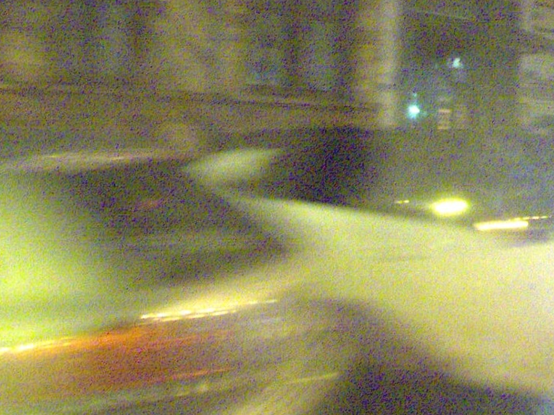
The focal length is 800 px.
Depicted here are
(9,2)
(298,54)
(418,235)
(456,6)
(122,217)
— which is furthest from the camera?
(456,6)

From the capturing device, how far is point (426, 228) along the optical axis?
420 centimetres

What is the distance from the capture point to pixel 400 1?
14226 mm

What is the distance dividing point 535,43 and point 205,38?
245 inches

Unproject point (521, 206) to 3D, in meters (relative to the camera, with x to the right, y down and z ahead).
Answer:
(1.23, 0.00, 3.90)

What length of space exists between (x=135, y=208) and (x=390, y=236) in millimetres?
1896

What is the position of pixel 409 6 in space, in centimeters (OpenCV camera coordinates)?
(242, -352, 1419)

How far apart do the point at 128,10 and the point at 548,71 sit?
9.58 meters

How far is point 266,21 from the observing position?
17.1 m

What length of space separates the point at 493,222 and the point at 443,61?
12020 mm

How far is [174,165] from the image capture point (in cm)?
289

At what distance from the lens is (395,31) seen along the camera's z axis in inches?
561

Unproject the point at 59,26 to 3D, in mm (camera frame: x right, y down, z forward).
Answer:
(-4038, -3310, 15703)

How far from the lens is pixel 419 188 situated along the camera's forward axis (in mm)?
4255

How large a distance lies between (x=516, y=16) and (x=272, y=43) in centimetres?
524

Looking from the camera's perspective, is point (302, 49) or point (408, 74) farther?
point (408, 74)

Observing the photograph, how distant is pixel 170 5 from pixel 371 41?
152 inches

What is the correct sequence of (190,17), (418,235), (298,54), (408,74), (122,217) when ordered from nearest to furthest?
(122,217)
(418,235)
(190,17)
(298,54)
(408,74)

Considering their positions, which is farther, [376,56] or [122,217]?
[376,56]

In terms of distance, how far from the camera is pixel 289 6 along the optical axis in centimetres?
1332

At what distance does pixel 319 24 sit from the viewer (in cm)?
1549

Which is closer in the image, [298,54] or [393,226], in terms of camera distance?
[393,226]

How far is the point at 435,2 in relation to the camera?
1518 cm
